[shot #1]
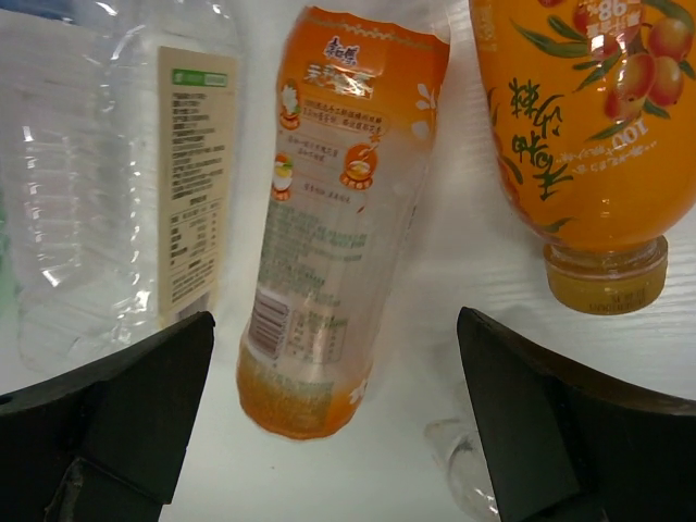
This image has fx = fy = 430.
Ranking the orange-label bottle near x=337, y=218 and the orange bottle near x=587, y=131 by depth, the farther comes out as the orange-label bottle.
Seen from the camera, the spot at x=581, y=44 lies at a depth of 10.1 cm.
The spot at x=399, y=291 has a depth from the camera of 22.1 cm.
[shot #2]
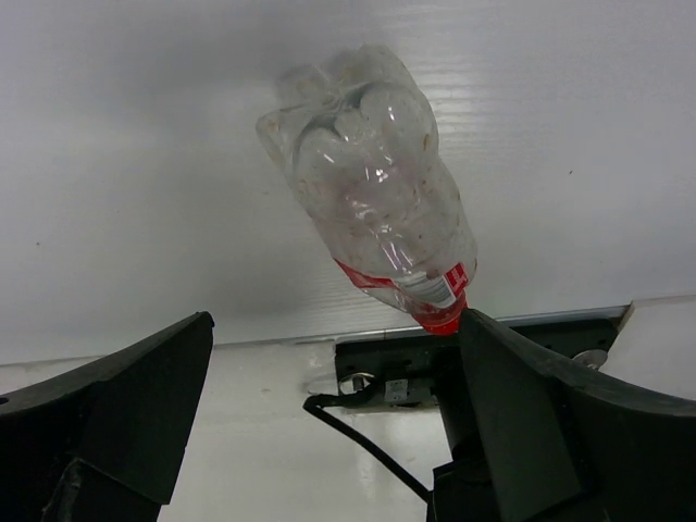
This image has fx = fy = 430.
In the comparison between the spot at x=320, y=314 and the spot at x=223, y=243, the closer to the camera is the spot at x=223, y=243.
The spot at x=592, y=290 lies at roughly 28.8 cm from the camera.
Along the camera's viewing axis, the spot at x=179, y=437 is 12.0 cm out.
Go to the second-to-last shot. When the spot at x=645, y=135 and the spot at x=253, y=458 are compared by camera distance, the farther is the spot at x=253, y=458.
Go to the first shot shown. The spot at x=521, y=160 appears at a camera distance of 12.9 cm.
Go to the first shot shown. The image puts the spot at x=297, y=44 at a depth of 13.7 cm.
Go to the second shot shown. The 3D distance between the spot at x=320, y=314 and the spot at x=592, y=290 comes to 18.4 cm.
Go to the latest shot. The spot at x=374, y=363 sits 31.7 cm from the camera.
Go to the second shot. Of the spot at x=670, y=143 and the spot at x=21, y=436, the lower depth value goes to the spot at x=21, y=436.
